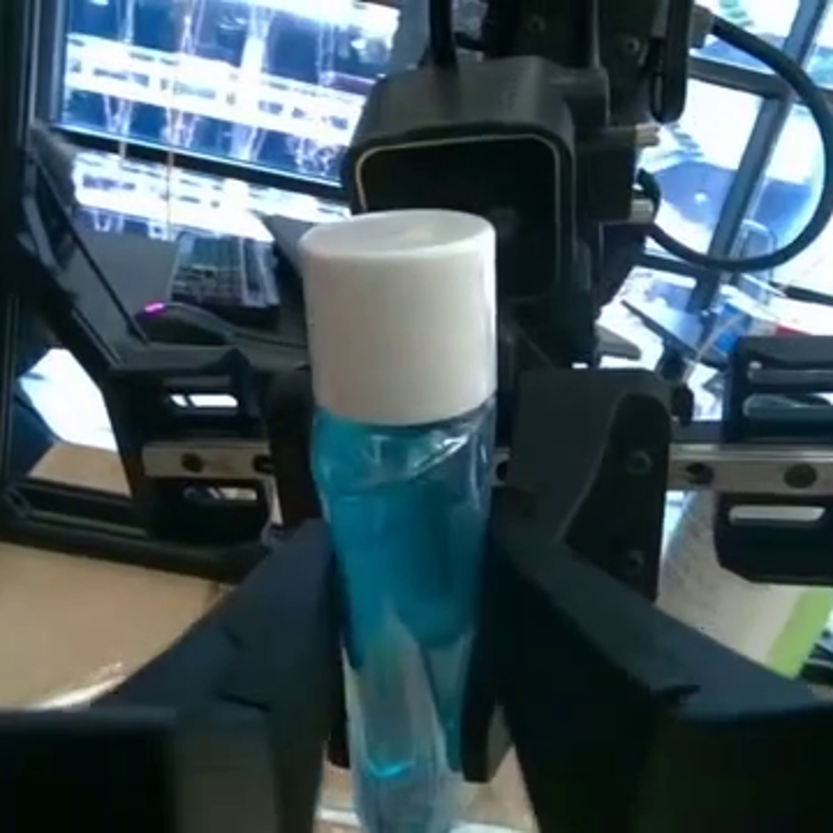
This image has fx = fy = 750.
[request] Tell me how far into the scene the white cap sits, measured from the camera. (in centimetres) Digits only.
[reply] 8.0
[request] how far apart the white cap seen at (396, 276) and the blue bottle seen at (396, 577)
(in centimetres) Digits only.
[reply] 3.7
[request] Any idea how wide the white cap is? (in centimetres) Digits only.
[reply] 2.1
